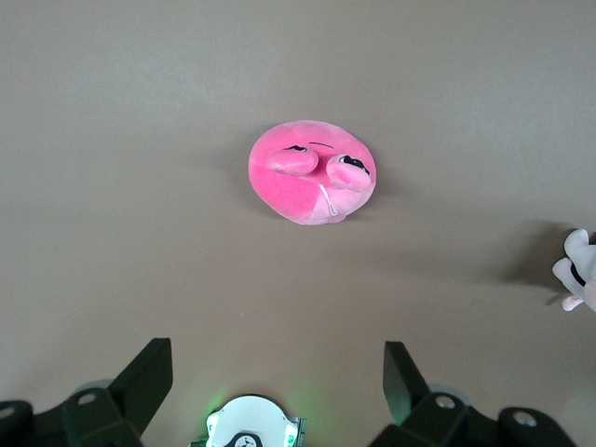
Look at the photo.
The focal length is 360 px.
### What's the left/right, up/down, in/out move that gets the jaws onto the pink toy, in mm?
right: 23, up: 104, forward: 304

